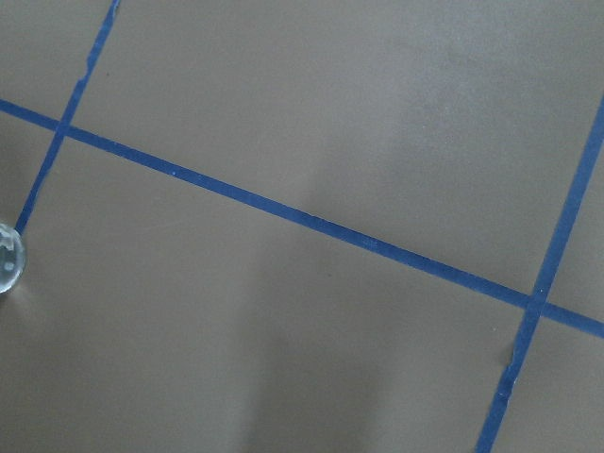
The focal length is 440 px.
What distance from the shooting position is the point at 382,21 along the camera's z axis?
0.342m

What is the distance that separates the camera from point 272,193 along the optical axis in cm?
34.1

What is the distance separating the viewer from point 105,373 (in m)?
0.347

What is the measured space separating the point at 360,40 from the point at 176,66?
15.3cm

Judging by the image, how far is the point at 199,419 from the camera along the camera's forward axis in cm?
33.1

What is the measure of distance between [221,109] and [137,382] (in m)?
0.227

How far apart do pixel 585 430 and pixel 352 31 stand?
331 millimetres

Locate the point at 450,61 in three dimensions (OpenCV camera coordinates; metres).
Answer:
(0.111, -0.124, 0.330)

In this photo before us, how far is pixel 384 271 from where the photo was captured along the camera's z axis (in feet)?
1.053

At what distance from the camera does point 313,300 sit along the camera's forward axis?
1.073 feet

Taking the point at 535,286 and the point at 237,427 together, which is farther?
the point at 237,427

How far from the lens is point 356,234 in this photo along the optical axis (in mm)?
327

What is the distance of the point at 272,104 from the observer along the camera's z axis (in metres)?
0.349

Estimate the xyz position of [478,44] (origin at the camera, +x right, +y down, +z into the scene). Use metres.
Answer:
(0.132, -0.136, 0.328)

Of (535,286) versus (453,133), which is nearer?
(535,286)

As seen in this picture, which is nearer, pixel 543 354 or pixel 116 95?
pixel 543 354

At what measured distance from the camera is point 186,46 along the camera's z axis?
1.205 ft

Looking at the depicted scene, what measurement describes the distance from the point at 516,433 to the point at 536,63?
26.3cm

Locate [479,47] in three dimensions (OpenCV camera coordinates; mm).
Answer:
(133, -133, 327)

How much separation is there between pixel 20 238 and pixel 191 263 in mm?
155

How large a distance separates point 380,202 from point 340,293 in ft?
0.243
